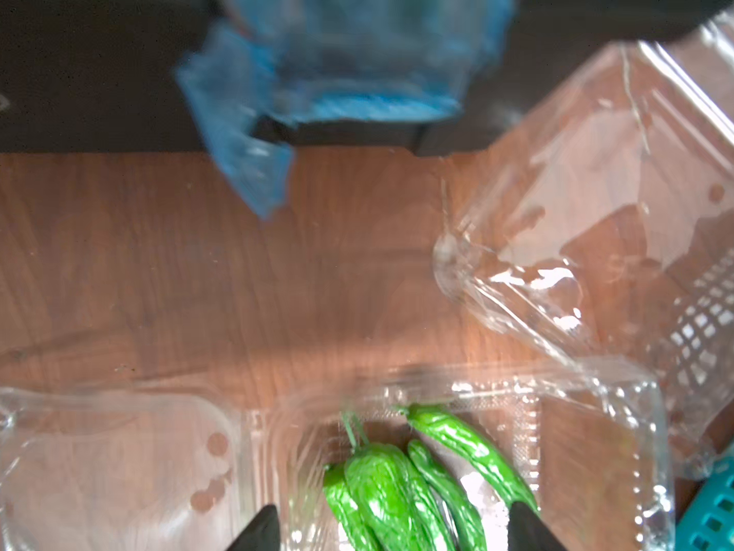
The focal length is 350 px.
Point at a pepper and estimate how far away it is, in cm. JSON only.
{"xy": [430, 418], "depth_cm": 14.7}
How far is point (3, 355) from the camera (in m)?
0.136
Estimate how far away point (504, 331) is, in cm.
16.3
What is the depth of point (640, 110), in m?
0.165
